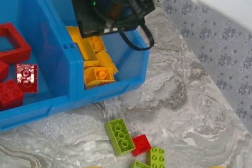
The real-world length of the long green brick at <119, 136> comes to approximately 6.6 cm.
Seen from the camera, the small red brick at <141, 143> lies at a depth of 42.3 cm.
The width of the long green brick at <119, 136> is 3.7 cm.
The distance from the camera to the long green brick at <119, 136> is 42.0 cm.
